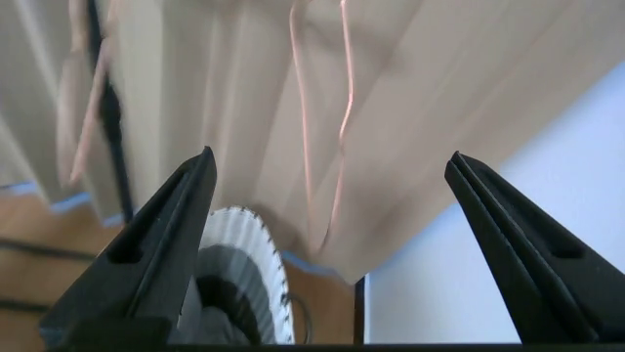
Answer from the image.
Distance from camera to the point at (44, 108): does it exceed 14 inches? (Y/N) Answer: Y
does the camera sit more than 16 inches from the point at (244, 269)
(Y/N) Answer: Y
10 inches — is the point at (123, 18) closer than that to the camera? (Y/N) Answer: N
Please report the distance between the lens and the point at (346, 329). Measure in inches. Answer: 42 inches
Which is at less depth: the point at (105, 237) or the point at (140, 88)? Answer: the point at (140, 88)
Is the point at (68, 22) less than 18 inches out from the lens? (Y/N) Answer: N
